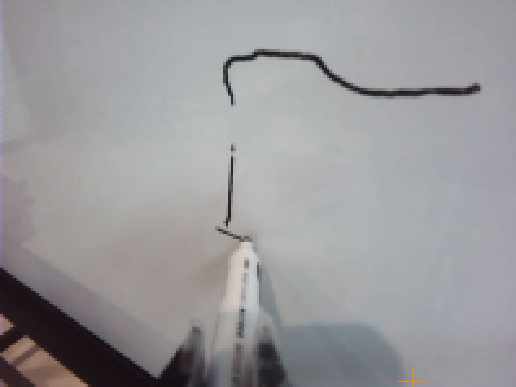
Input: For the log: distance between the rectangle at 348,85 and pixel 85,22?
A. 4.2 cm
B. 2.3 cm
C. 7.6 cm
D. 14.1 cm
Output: D.
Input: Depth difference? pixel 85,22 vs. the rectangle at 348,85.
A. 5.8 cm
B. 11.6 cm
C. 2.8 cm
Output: A.
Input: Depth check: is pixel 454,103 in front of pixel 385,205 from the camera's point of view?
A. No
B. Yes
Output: B.
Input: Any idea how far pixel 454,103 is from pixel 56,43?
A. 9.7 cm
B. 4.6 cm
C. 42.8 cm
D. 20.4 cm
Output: D.
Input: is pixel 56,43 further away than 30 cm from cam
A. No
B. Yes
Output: A.
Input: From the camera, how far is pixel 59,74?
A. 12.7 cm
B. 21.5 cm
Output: B.
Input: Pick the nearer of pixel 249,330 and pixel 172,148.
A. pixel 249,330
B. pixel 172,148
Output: A.
